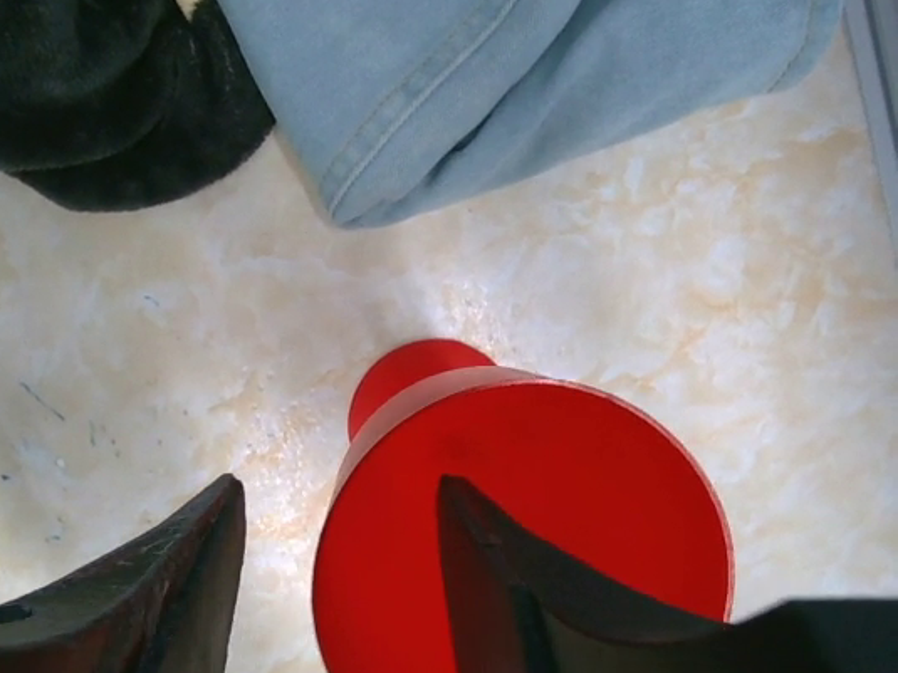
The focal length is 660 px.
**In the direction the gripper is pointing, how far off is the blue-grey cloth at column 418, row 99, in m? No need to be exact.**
Approximately 0.15 metres

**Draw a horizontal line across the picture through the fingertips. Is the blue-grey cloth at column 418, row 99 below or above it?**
Above

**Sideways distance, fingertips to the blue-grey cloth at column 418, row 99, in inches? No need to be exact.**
Right by 1 inch

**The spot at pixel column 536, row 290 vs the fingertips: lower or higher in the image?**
Higher

